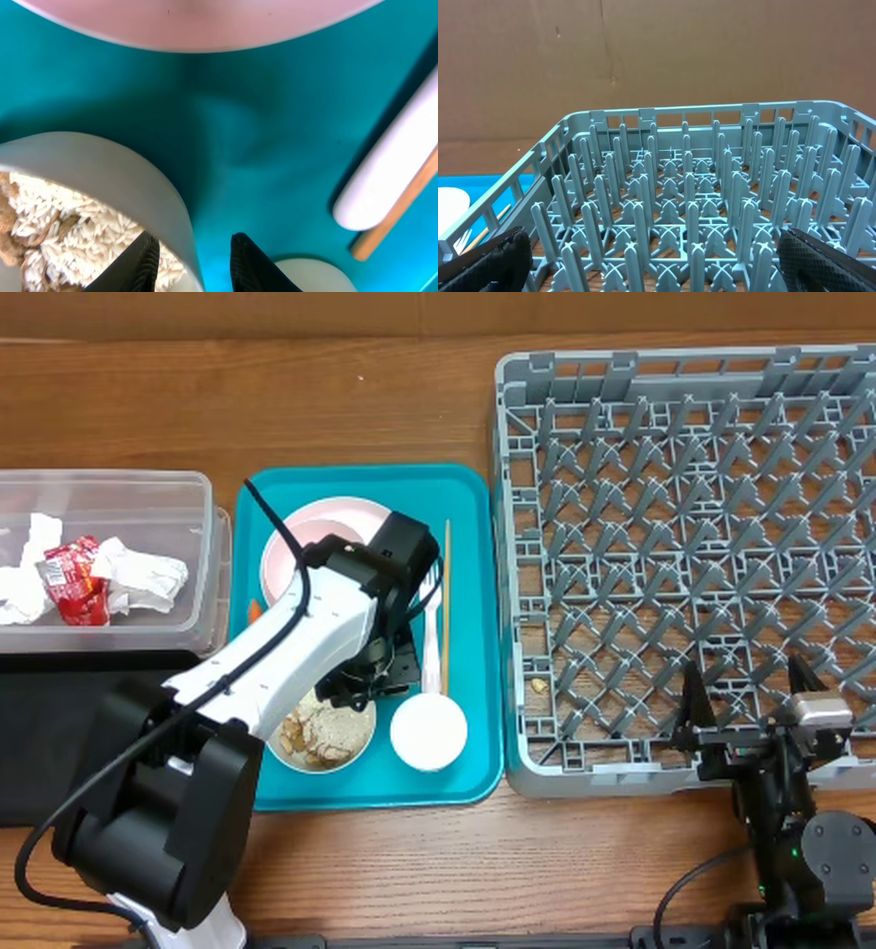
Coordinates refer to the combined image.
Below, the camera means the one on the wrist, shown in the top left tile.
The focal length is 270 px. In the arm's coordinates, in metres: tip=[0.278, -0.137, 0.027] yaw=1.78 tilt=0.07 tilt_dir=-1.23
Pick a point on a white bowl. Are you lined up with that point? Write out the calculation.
White bowl: pixel (96, 176)
Spot straight below the gripper: (193, 232)
Offset right in the image ≈ -0.031 m
Offset up in the image ≈ 0.026 m
Image right, in the arm's axes = (cos(yaw), sin(yaw)) = (cos(1.78), sin(1.78)) = (-0.208, 0.978)
Image up, in the arm's axes = (-sin(yaw), cos(yaw)) = (-0.978, -0.208)
Move = offset right × image right + offset up × image up = -0.031 × (-0.208, 0.978) + 0.026 × (-0.978, -0.208) = (-0.019, -0.036) m
Target = tip + move = (0.278, -0.137) + (-0.019, -0.036) = (0.259, -0.173) m
Distance to move = √((-0.019)² + (-0.036)²) = 0.041 m
Lined up (within 0.02 m)? 0.041 ≥ 0.02, so no
